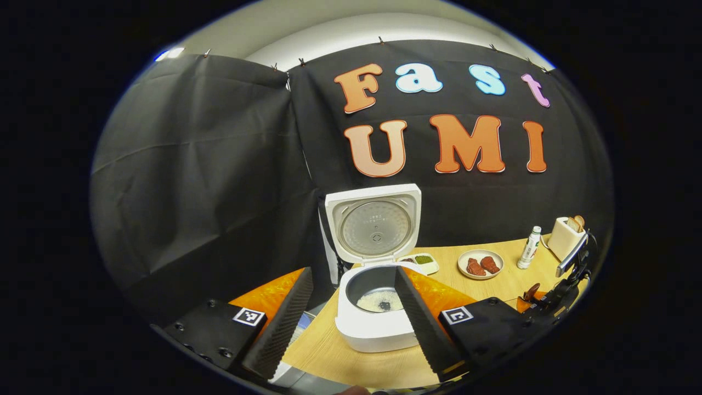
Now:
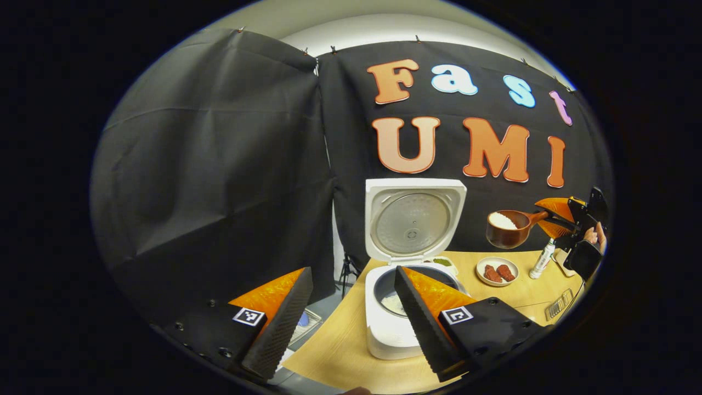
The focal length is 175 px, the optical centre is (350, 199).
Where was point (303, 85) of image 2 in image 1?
[276, 103]
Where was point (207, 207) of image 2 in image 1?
[203, 228]
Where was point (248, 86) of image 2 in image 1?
[223, 114]
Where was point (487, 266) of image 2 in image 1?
[470, 260]
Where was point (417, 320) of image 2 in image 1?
on the gripper
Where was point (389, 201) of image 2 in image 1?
[348, 211]
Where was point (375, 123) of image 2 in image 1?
[346, 132]
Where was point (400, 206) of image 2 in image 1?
[358, 214]
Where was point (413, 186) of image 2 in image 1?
[368, 195]
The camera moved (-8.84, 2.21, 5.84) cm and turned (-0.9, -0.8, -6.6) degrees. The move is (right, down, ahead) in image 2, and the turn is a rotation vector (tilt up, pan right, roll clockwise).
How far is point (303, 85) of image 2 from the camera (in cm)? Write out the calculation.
Match in image 1: (276, 103)
Lens distortion: too large to triangulate
Depth ≈ 76.5 cm
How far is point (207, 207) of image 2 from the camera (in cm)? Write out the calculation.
Match in image 1: (203, 228)
Lens distortion: too large to triangulate
Depth ≈ 39.9 cm
